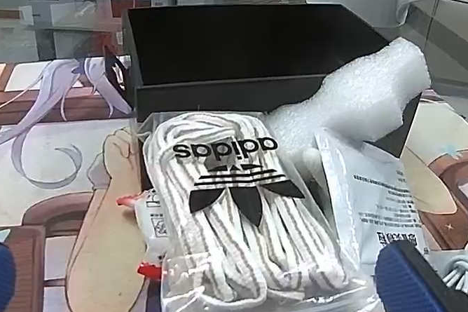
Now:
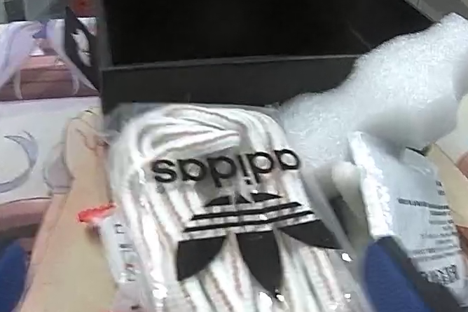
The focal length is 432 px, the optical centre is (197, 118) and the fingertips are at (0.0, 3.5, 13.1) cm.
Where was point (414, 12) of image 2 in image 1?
[382, 40]
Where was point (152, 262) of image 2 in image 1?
[174, 206]
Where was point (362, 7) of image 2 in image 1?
[342, 38]
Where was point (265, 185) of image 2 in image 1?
[252, 159]
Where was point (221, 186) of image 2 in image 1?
[220, 160]
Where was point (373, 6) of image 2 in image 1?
[352, 38]
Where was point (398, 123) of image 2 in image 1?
[352, 120]
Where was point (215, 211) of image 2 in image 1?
[216, 174]
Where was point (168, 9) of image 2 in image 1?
[184, 47]
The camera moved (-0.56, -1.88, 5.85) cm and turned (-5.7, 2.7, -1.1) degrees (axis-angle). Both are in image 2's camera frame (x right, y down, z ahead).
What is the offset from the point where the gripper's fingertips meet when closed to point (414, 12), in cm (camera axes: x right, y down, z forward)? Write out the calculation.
Same point in image 1: (382, 40)
Lens distortion: too large to triangulate
Depth by eye ≈ 21.6 cm
Right of the camera ≈ 12.2 cm
Down from the camera ≈ -6.0 cm
From the fingertips = (right, down, depth) - fingertips = (12.2, -6.0, 21.6) - (0.0, 3.5, 13.1) = (12.2, -9.5, 8.5) cm
If I closed now, would that point be between the fingertips? no
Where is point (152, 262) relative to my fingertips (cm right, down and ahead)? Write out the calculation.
Same point in image 1: (174, 206)
Lens distortion: small
With the camera's turn undone = (174, 206) rotated by (5.7, -2.7, 1.1) degrees = (153, 162)
Shift in y = 162 - 262 = -100 px
Pixels from centre = 162 - 118 = 44 px
Depth = (focal length * move down - pixels from centre * move ahead) / shift = (432 * (-1.88) - 44 * 5.85) / (-100) = (-812.16 - 257.4) / (-100) = -1069.56 / (-100) = 10.7 cm
Right of the camera ≈ -1.2 cm
Down from the camera ≈ 3.7 cm
From the fingertips = (right, down, depth) - fingertips = (-1.2, 3.7, 10.7) - (0.0, 3.5, 13.1) = (-1.2, 0.2, -2.4) cm
If I closed now, would that point be between the fingertips? yes
